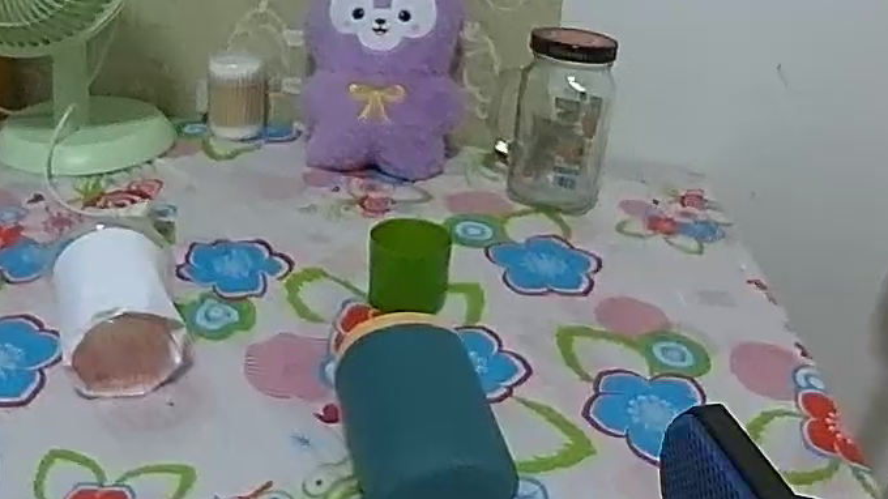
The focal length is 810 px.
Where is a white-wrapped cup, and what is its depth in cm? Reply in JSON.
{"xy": [118, 316], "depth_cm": 38.6}
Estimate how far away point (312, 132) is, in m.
0.72
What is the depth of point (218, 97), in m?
0.77
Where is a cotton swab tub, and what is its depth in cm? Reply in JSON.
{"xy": [238, 88], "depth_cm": 76.7}
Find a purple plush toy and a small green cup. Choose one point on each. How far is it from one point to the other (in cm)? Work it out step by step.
Purple plush toy: at (379, 59), depth ~ 68.1 cm
Small green cup: at (406, 261), depth ~ 48.7 cm
Offset in the image plane ~ 15.3 cm
Depth offset = 68.1 - 48.7 = 19.4 cm
Distance = sqrt(offset in the image plane**2 + depth offset**2) = sqrt(15.3**2 + 19.4**2) = 24.7 cm
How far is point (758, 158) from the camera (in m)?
0.75
